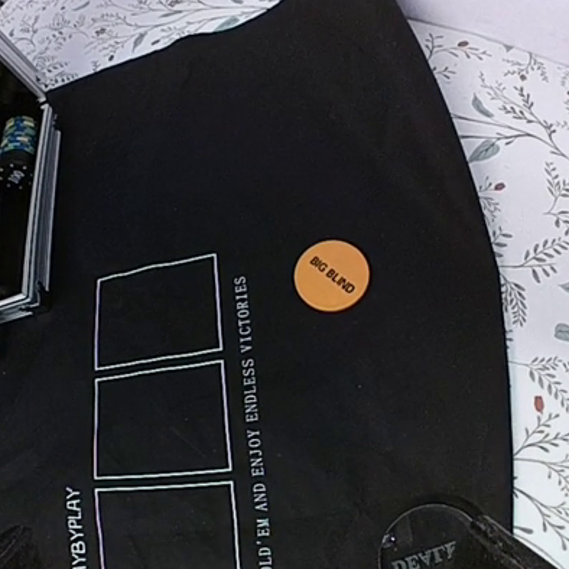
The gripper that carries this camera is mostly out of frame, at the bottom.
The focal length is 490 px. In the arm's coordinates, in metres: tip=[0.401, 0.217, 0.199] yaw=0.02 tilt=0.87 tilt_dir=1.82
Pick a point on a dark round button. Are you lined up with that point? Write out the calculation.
Dark round button: pixel (423, 553)
Going straight down, the gripper lands at: (334, 517)
Error right in the image ≈ 0.049 m
Error up in the image ≈ -0.026 m
Image right, in the arm's axes = (cos(yaw), sin(yaw)) = (cos(0.02), sin(0.02)) = (1.000, 0.020)
Image up, in the arm's axes = (-sin(yaw), cos(yaw)) = (-0.020, 1.000)
Move = error right × image right + error up × image up = 0.049 × (1.000, 0.020) + (-0.026) × (-0.020, 1.000) = (0.050, -0.025) m
Target = tip + move = (0.401, 0.217) + (0.050, -0.025) = (0.451, 0.192) m
Distance to move = √(0.050² + (-0.025)²) = 0.056 m
Lined up (within 0.02 m)? 0.056 ≥ 0.02, so no
